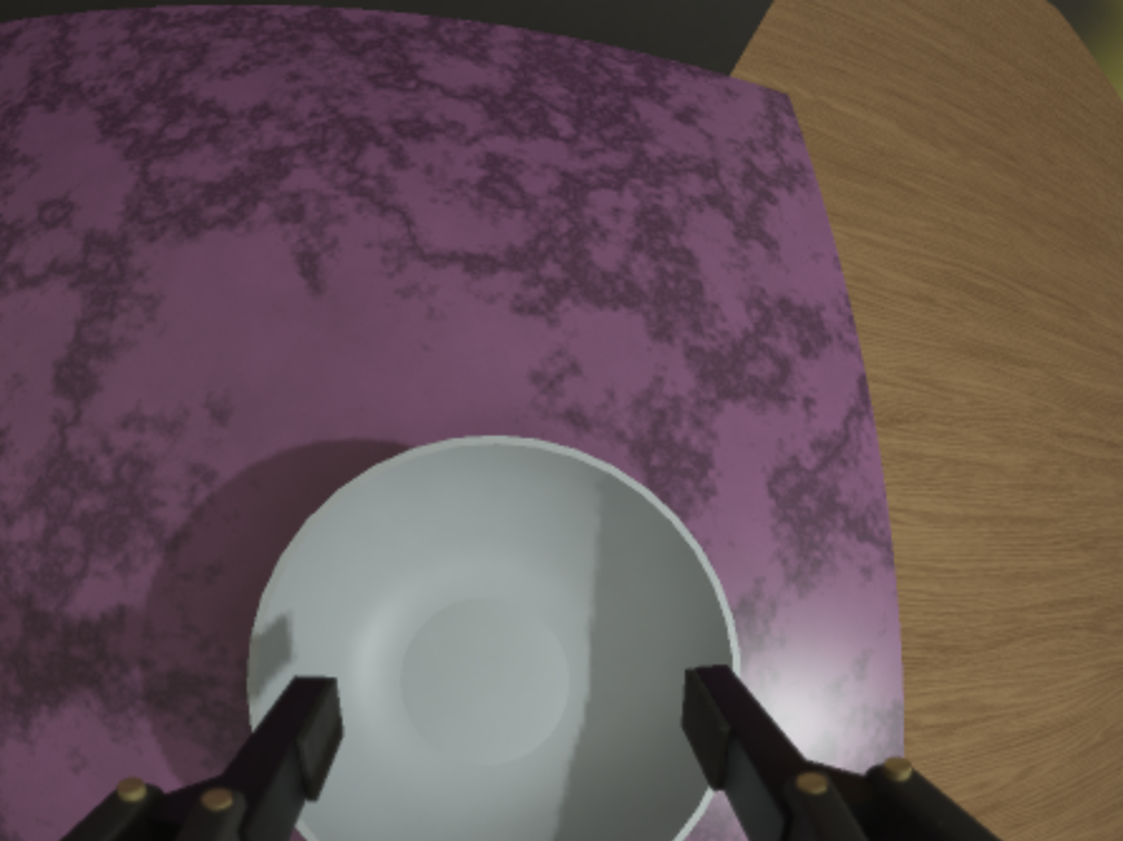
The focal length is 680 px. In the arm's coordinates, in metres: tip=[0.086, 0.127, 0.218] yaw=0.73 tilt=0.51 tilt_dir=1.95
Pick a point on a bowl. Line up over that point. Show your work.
Bowl: at (497, 673)
Going straight down, the gripper lands at: (450, 695)
Gap right in the image ≈ 0.018 m
Gap up in the image ≈ 0.008 m
Image right, in the arm's axes = (cos(yaw), sin(yaw)) = (cos(0.73), sin(0.73)) = (0.745, 0.667)
Image up, in the arm's axes = (-sin(yaw), cos(yaw)) = (-0.667, 0.745)
Move = gap right × image right + gap up × image up = 0.018 × (0.745, 0.667) + 0.008 × (-0.667, 0.745) = (0.008, 0.018) m
New position = tip + move = (0.086, 0.127) + (0.008, 0.018) = (0.094, 0.145) m
Length of the move = √(0.008² + 0.018²) = 0.01970 m
Lined up before moving (within 0.02 m)? 0.01970 < 0.02, so yes
